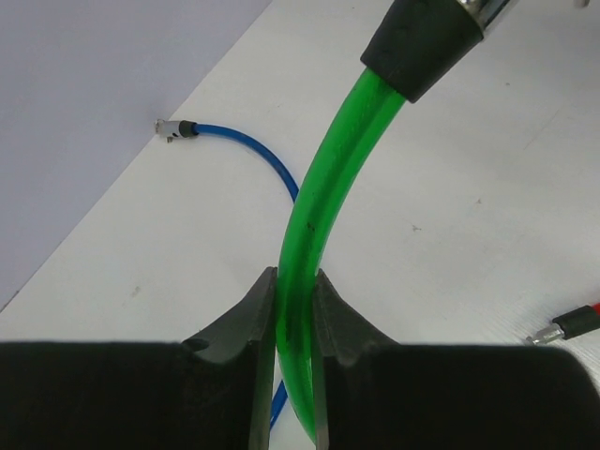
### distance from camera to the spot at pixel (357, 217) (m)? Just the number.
0.375

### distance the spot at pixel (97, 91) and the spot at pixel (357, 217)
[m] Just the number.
0.402

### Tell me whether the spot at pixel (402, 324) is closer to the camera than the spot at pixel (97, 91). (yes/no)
Yes

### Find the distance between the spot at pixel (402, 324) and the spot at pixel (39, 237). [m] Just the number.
0.559

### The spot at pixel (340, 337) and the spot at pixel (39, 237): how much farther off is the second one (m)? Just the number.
0.481

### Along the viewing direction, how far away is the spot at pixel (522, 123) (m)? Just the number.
0.336

